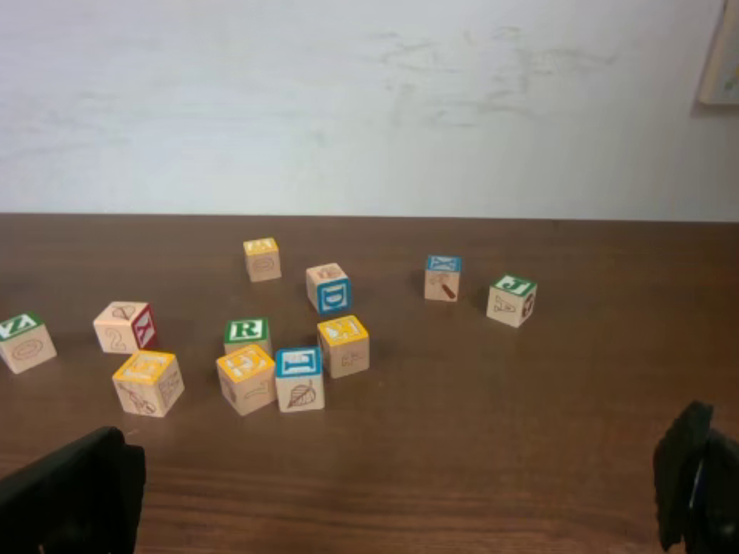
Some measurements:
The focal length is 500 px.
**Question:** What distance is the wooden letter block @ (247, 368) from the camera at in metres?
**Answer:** 0.333m

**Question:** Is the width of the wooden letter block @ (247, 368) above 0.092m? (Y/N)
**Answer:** N

